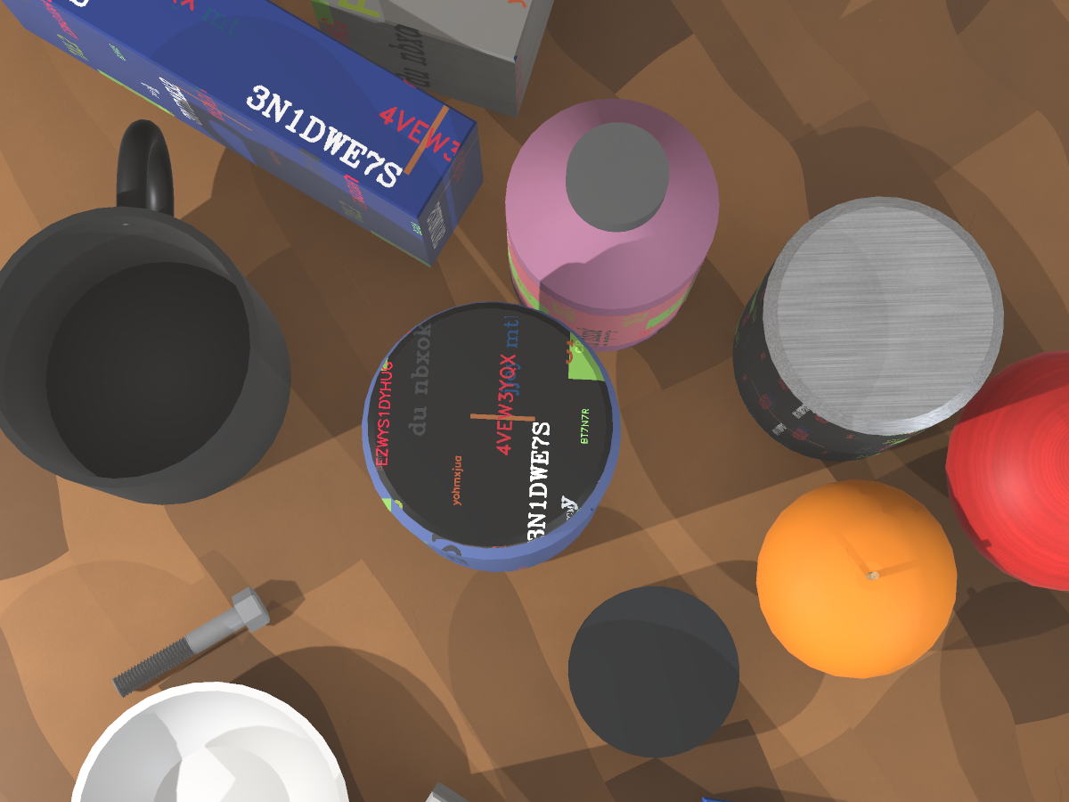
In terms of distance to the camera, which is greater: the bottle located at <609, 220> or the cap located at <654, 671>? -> cap
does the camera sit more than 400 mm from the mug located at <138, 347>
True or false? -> True.
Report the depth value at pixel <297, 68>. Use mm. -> 691
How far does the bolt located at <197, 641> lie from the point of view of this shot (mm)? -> 754
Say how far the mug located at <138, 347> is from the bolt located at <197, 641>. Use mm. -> 106
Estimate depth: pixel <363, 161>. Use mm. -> 688
